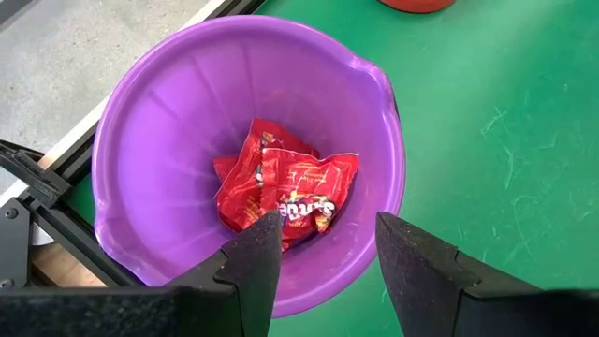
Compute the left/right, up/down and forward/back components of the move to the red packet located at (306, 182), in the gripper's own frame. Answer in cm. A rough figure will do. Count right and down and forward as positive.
(-1, 3, 11)

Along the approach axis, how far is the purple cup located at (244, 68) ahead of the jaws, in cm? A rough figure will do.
12

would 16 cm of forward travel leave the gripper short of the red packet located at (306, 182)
No

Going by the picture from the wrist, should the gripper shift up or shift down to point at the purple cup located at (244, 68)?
up

